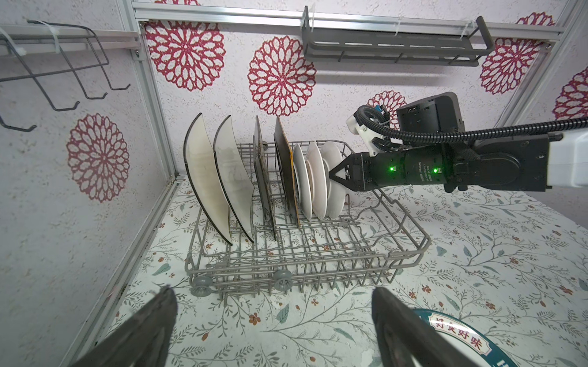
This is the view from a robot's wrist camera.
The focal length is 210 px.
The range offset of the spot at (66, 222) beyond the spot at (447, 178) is 2.5 inches.
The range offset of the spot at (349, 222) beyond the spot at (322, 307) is 6.5 inches.
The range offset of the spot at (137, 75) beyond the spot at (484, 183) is 12.0 inches.
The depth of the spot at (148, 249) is 17.8 inches.
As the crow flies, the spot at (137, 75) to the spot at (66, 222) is 15.4 inches.
